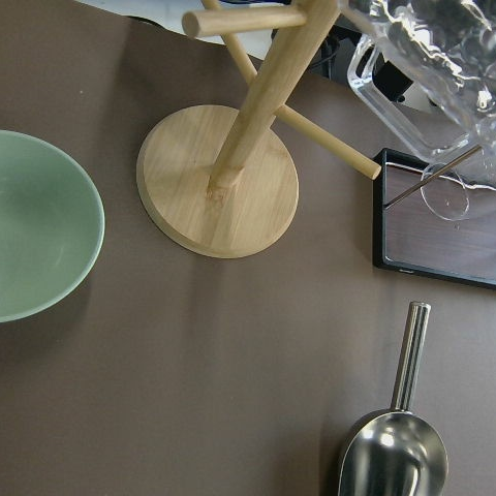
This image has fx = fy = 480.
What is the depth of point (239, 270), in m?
0.43
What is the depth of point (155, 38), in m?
0.47
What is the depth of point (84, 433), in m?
0.34
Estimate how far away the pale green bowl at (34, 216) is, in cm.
34.0
